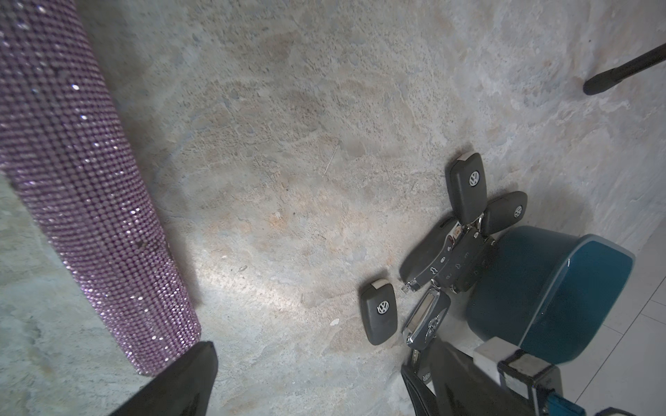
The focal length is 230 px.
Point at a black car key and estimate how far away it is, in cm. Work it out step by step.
Position in the image: (466, 176)
Edge pixels: (461, 155), (473, 221)
Span in the image = √((473 - 461)² + (221 - 155)²) = 67 px
True span ≈ 6.4 cm
Depth = focal length · true span / span in the image = 230 · 6.4 / 67 = 22.0 cm
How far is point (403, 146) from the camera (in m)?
0.18
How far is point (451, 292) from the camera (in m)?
0.28
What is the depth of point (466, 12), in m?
0.17
